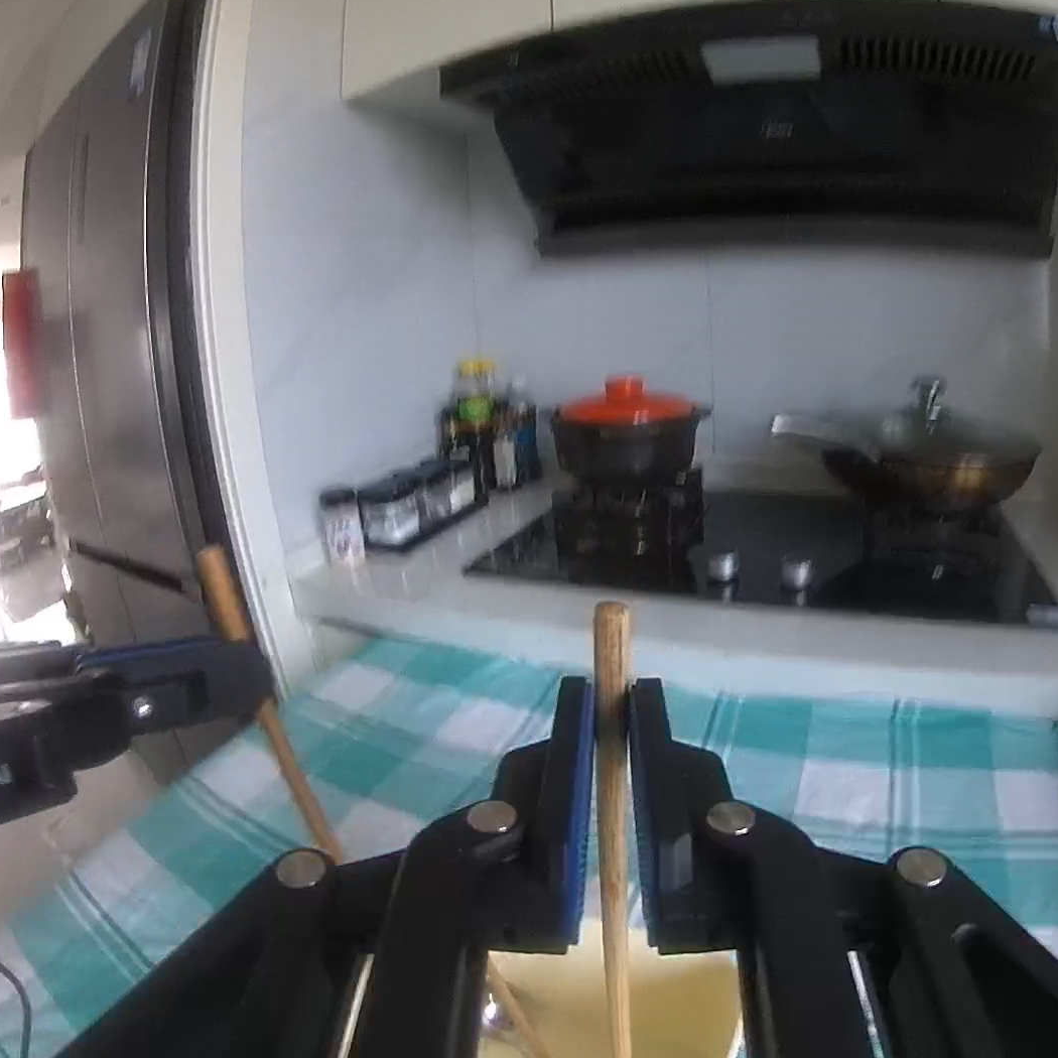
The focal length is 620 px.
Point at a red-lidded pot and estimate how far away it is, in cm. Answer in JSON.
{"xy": [625, 435], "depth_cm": 81.5}
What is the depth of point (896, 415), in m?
0.734
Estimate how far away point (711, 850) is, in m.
0.075
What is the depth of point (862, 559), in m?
0.751
